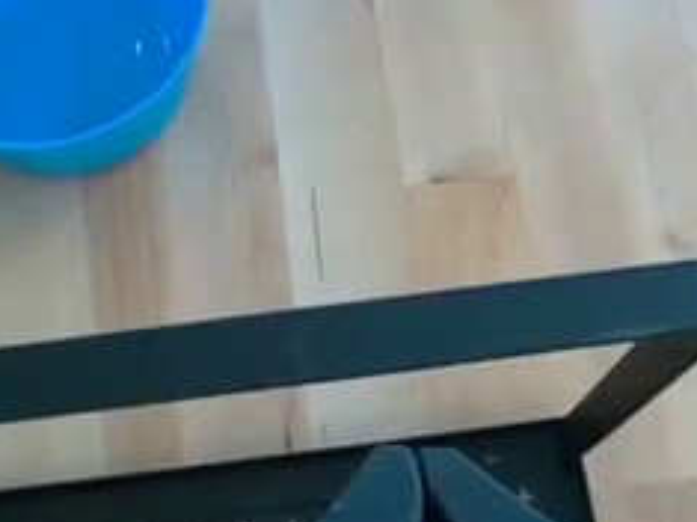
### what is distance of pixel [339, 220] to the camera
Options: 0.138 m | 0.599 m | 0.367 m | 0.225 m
0.367 m

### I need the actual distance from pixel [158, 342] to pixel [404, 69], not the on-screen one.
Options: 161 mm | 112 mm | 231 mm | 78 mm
231 mm

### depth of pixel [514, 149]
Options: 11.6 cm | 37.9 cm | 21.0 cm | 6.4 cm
37.9 cm

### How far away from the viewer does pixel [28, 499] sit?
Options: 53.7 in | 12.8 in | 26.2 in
12.8 in

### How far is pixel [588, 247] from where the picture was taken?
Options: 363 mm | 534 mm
363 mm

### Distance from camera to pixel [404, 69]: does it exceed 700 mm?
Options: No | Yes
No

